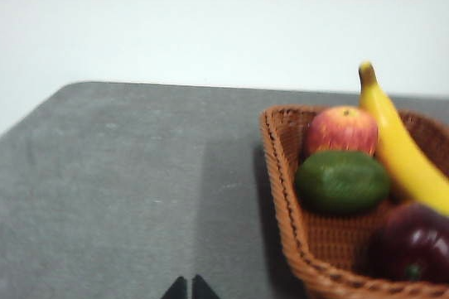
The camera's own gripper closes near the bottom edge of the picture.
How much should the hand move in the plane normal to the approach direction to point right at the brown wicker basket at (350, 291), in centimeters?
Right by 8.4 centimeters and down by 4.7 centimeters
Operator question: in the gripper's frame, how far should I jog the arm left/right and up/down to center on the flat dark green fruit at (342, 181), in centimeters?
Right by 12.7 centimeters and down by 2.8 centimeters
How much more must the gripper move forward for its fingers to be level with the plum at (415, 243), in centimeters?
10.8 centimeters
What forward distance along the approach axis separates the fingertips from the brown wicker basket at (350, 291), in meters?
0.065 meters
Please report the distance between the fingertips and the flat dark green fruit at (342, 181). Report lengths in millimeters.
235 millimeters
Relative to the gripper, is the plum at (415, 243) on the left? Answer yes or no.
No
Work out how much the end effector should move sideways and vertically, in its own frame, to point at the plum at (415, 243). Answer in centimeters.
Right by 14.1 centimeters and down by 4.0 centimeters
